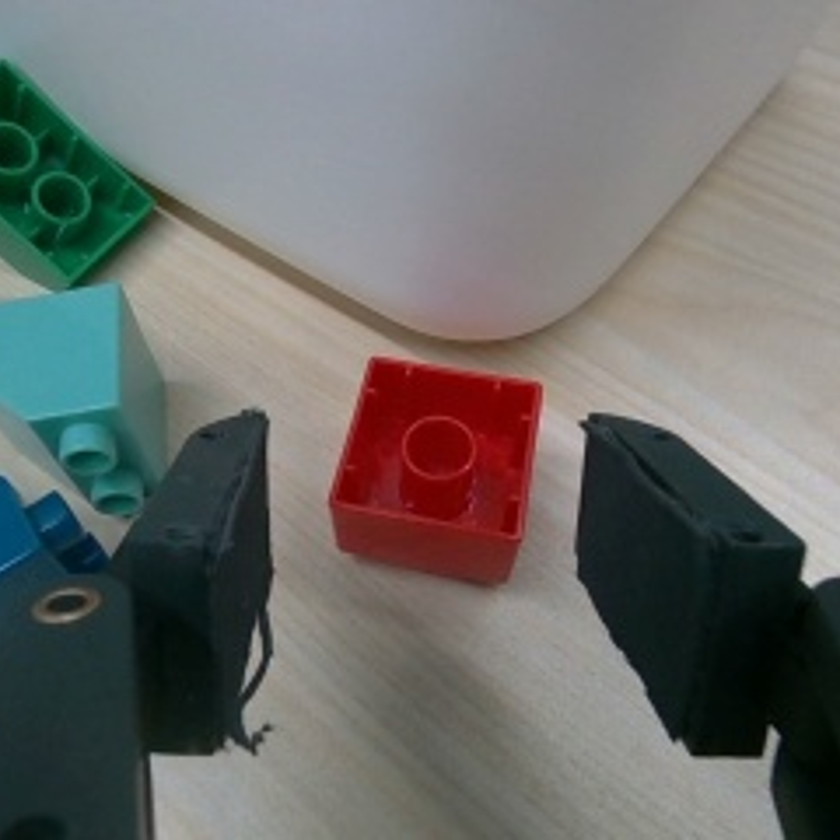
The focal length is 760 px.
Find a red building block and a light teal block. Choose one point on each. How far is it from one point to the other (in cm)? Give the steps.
Red building block: at (428, 495), depth ≈ 12.9 cm
Light teal block: at (47, 355), depth ≈ 13.4 cm
Difference across the image ≈ 7.1 cm
Depth difference = 13.4 - 12.9 = 0.5 cm
Distance = sqrt(difference across the image^2 + depth difference^2) = sqrt(7.1^2 + 0.5^2) = 7.1 cm
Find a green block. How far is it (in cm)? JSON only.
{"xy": [1, 159], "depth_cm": 18.3}
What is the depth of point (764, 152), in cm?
20.0
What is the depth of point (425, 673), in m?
0.131
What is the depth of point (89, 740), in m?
0.052
